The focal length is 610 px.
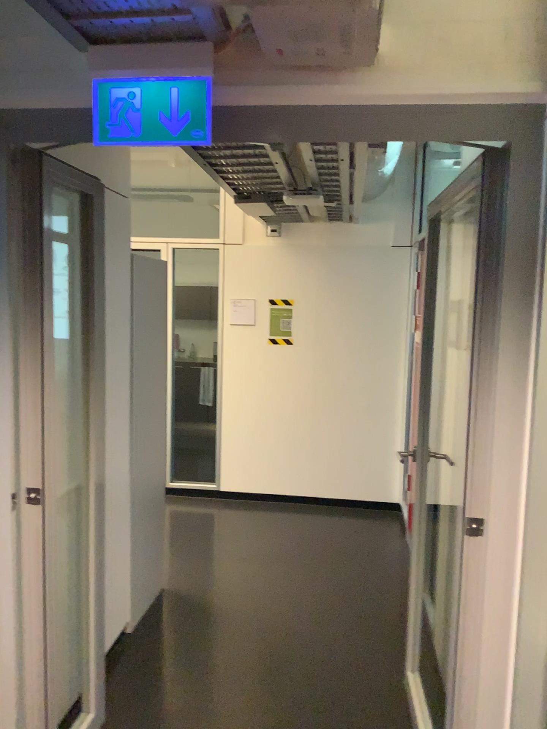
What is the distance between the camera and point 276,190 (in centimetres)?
341

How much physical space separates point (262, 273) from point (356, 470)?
69.8 inches

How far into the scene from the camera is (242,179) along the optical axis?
320cm

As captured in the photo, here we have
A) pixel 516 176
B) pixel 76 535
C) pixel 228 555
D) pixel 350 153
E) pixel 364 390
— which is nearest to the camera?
pixel 516 176

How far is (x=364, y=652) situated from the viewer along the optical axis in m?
2.89

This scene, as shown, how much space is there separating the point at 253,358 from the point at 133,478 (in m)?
2.05

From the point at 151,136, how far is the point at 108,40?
27 cm

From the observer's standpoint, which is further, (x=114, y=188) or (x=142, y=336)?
(x=142, y=336)

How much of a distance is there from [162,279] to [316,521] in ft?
7.83

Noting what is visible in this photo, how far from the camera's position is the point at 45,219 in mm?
1933

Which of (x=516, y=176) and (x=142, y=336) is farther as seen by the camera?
(x=142, y=336)

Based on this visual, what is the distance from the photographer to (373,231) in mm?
4777

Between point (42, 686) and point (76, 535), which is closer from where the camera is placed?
point (42, 686)

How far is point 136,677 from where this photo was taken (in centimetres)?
265

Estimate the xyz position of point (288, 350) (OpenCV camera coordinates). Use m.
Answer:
(0.13, -0.05, 4.95)

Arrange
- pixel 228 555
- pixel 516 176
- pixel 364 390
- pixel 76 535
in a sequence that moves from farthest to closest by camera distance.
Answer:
pixel 364 390
pixel 228 555
pixel 76 535
pixel 516 176

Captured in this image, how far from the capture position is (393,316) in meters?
4.83

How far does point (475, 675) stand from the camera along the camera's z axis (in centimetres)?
170

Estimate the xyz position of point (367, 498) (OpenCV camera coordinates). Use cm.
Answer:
(77, 115, 490)

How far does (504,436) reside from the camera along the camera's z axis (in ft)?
5.14

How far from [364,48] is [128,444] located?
217 cm

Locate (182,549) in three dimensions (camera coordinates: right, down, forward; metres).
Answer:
(-0.60, 1.29, 4.04)

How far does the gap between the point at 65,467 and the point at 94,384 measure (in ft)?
1.04
